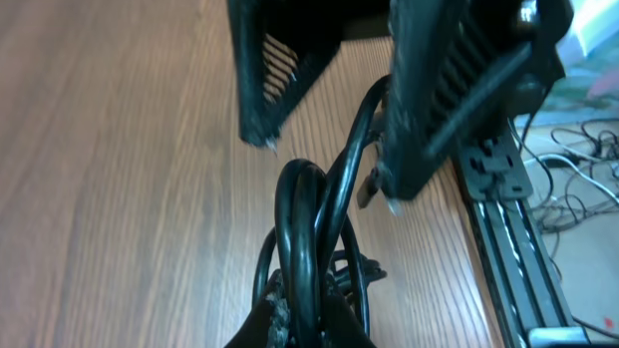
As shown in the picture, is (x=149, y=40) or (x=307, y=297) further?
(x=149, y=40)

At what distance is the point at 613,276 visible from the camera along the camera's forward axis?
1.06 meters

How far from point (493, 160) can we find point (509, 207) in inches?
2.19

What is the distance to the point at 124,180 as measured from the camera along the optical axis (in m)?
0.43

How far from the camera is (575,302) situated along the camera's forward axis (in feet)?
3.39

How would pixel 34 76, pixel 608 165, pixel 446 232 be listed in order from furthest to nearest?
pixel 608 165 > pixel 34 76 > pixel 446 232

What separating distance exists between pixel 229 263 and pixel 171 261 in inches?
2.69

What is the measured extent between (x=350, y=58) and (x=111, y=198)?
0.39 m

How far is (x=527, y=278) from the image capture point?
1.046 feet

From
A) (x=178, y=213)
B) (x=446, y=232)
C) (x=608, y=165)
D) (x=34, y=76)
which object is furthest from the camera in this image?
(x=608, y=165)

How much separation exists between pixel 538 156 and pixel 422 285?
1257 millimetres

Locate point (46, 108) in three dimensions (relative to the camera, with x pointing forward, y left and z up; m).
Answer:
(0.499, 0.409, 0.102)

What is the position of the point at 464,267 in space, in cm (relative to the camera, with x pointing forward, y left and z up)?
(34.5, -16.6, -10.0)

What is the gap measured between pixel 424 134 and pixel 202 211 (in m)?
0.35

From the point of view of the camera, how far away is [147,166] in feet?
1.43

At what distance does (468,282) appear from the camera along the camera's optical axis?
0.34 meters

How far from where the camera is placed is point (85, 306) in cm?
35.6

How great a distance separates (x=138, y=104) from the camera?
487 millimetres

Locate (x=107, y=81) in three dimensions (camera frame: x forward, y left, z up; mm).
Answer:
(516, 325, 149)

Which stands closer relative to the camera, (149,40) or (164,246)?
(164,246)

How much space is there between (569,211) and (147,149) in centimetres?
139.4

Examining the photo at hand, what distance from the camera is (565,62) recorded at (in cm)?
26.6

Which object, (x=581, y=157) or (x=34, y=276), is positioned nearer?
(x=34, y=276)
